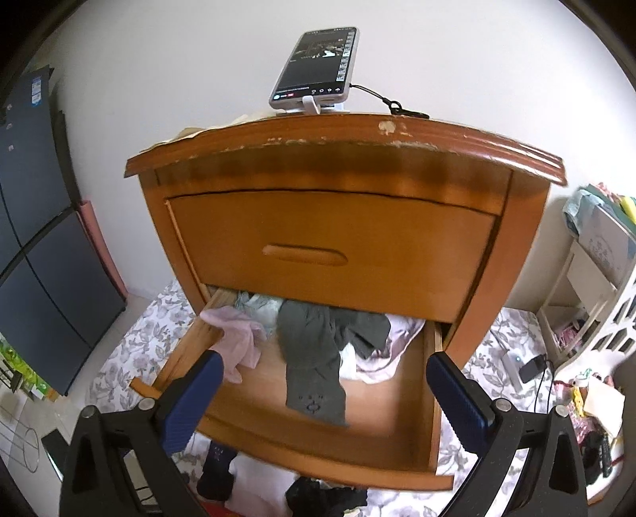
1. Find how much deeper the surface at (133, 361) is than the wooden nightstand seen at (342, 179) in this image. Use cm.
33.4cm more distance.
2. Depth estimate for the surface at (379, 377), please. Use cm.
Depth: 31.6cm.
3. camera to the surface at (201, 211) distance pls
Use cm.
Roughly 26.7cm.
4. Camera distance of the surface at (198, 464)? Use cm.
Approximately 34.9cm.
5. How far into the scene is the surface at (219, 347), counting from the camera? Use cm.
It's 35.5cm away.
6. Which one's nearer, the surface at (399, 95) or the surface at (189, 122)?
The surface at (399, 95).
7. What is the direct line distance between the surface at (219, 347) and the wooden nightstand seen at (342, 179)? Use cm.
Close to 30.8cm.
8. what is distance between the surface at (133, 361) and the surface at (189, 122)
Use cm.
Around 74.7cm.
